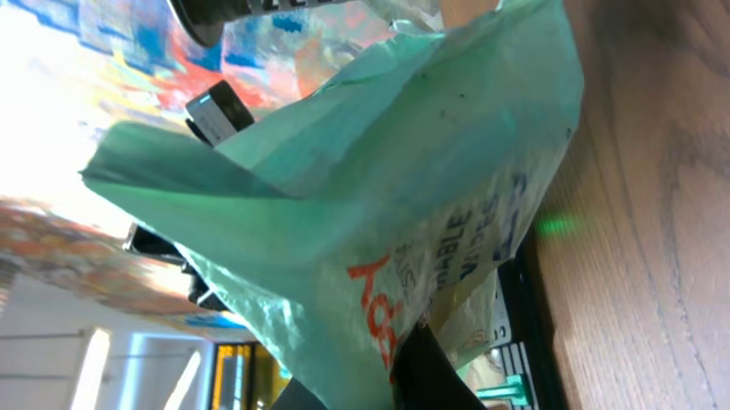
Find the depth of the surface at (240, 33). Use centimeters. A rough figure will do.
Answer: 81 centimeters.
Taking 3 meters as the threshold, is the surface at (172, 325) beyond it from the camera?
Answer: Yes.
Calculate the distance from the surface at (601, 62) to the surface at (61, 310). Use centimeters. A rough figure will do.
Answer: 434 centimeters.
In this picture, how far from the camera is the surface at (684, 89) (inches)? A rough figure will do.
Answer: 7 inches.
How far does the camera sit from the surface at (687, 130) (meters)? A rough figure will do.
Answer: 0.17 meters.
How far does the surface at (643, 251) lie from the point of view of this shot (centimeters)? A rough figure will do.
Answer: 19 centimeters.
